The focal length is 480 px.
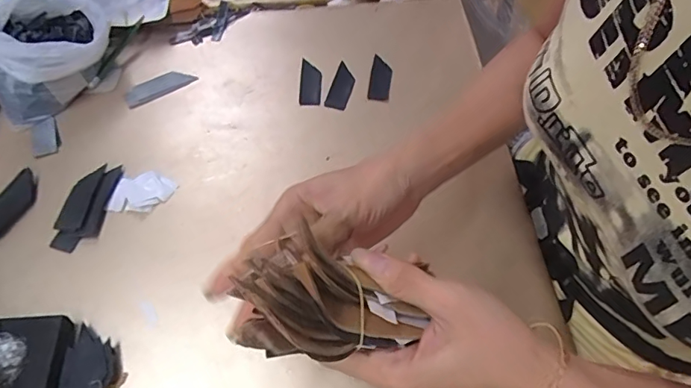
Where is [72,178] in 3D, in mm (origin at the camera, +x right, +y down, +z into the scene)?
(-261, -15, 458)

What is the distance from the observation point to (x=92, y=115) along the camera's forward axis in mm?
502

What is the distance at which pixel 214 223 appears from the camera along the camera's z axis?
17.43 inches

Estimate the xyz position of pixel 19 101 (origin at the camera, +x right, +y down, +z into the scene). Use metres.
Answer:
(-0.329, -0.094, 0.483)

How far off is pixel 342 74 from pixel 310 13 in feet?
0.372

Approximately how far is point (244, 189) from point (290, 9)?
0.257m

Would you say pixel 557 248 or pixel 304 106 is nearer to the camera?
pixel 557 248

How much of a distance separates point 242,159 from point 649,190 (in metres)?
0.349

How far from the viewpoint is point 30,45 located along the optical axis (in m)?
0.447

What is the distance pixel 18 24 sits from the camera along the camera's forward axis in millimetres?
505

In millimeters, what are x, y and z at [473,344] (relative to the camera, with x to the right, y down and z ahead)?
(64, 76, 241)

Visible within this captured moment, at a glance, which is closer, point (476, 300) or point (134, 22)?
point (476, 300)

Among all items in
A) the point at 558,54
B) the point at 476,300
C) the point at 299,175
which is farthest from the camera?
the point at 299,175

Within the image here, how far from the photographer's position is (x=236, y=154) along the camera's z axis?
477 mm

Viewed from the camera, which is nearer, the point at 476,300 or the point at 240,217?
the point at 476,300

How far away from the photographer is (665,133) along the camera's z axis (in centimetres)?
22.2

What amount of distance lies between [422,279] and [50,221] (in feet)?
1.193

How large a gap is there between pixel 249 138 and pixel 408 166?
21.9 cm

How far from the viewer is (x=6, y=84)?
482 mm

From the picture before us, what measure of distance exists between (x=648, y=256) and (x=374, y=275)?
0.455 ft

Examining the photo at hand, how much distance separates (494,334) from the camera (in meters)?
0.240

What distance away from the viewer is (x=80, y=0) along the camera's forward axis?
0.508 m

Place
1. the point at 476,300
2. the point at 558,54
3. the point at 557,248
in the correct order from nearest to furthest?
the point at 476,300
the point at 558,54
the point at 557,248
